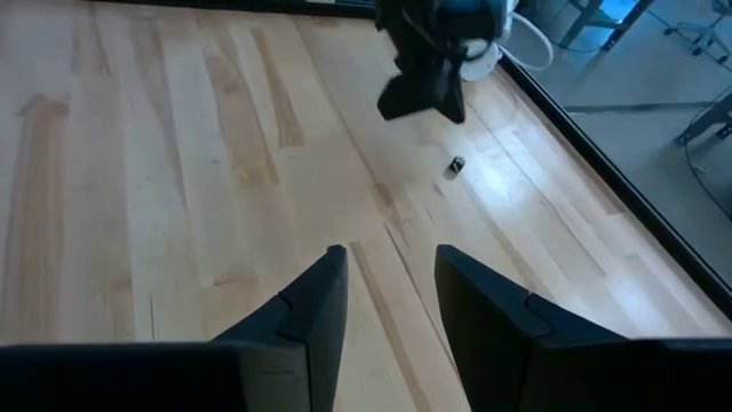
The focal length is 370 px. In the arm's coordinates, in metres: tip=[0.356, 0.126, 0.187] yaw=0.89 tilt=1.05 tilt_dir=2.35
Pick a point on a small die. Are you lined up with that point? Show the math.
Small die: pixel (459, 161)
Going straight down, the gripper lands at: (323, 405)
Error right in the picture: about 0.144 m
Error up in the picture: about 0.271 m
Picture right, in the arm's axes = (cos(yaw), sin(yaw)) = (cos(0.89), sin(0.89)) = (0.629, 0.777)
Picture up, in the arm's axes = (-sin(yaw), cos(yaw)) = (-0.777, 0.629)
Move = error right * picture right + error up * picture up = 0.144 * (0.629, 0.777) + 0.271 * (-0.777, 0.629) = (-0.120, 0.282) m
Target = tip + move = (0.356, 0.126) + (-0.120, 0.282) = (0.236, 0.408) m
Length of the move = sqrt((-0.120)^2 + 0.282^2) = 0.306 m
Lined up (within 0.02 m)? 0.306 >= 0.02, so no
